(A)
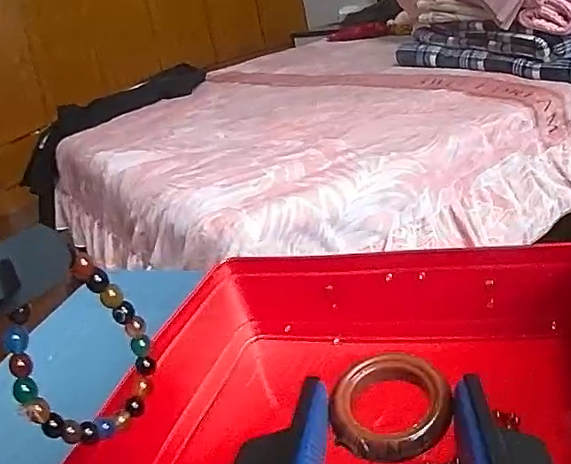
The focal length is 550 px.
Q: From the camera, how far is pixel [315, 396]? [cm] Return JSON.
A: {"result_cm": 11.0}
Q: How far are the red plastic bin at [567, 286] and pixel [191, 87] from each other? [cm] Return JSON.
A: {"result_cm": 176.1}
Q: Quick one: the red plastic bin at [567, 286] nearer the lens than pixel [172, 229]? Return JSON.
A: {"result": true}
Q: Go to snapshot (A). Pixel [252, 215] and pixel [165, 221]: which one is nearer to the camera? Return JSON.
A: {"result": "pixel [252, 215]"}
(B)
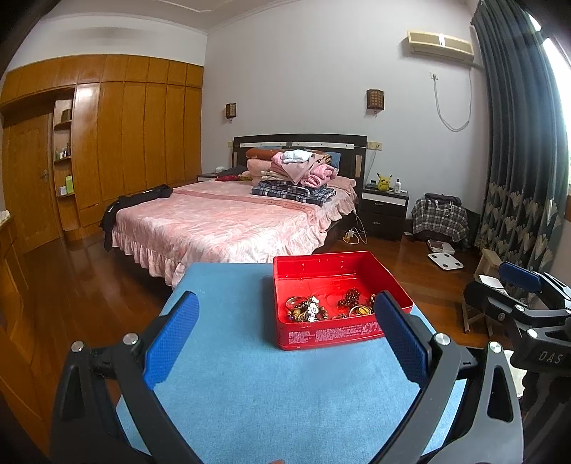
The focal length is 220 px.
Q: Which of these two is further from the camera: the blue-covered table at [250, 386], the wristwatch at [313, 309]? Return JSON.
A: {"result": "wristwatch"}
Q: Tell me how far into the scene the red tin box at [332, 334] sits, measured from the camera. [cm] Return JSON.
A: {"result_cm": 32.4}
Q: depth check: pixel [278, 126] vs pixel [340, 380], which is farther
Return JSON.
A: {"result": "pixel [278, 126]"}
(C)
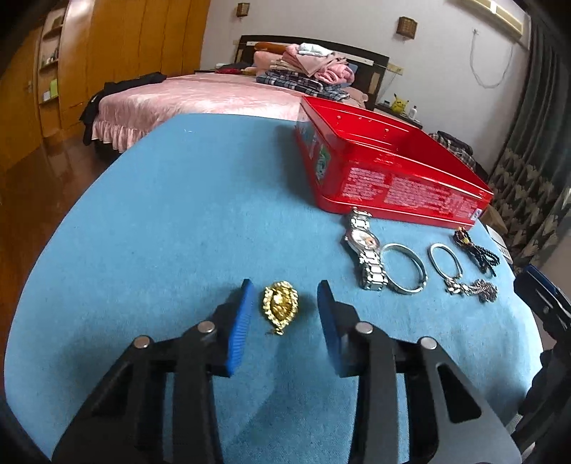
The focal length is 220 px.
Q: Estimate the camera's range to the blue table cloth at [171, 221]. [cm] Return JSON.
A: {"result_cm": 15.1}
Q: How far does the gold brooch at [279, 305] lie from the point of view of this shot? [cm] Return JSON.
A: {"result_cm": 11.4}
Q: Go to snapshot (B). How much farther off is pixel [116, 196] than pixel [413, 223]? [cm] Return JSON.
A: {"result_cm": 30.1}
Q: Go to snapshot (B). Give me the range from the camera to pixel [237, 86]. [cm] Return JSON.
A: {"result_cm": 274.8}
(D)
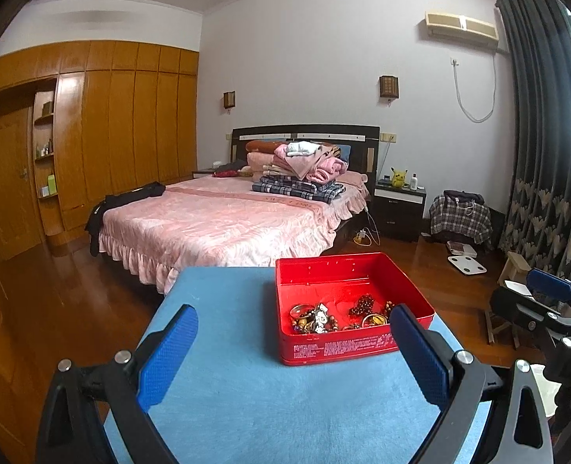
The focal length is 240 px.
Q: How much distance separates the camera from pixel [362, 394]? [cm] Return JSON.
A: {"result_cm": 25.6}
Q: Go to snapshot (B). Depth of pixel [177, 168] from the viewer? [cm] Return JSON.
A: {"result_cm": 315.3}
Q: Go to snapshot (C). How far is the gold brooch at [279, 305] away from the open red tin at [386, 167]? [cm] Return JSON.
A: {"result_cm": 13.4}
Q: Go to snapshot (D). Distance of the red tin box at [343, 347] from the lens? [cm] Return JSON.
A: {"result_cm": 30.3}
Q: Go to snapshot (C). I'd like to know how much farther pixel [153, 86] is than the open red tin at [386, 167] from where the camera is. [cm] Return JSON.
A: {"result_cm": 80.2}
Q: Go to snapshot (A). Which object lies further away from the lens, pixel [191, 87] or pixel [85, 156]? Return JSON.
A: {"result": "pixel [191, 87]"}
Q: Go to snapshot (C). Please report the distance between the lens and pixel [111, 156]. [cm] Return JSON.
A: {"result_cm": 122.1}
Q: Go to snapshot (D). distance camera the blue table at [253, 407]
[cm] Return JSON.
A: {"result_cm": 24.3}
